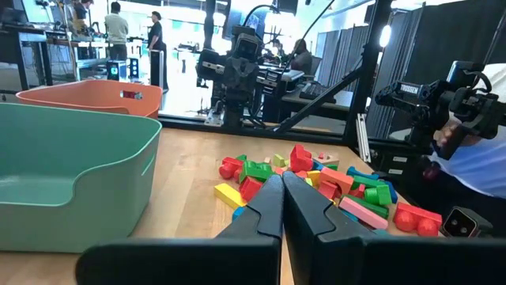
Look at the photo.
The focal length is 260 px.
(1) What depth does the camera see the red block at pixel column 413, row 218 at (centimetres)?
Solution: The depth is 40.5 cm.
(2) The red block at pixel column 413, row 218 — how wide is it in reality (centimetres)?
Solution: About 3.6 cm across.
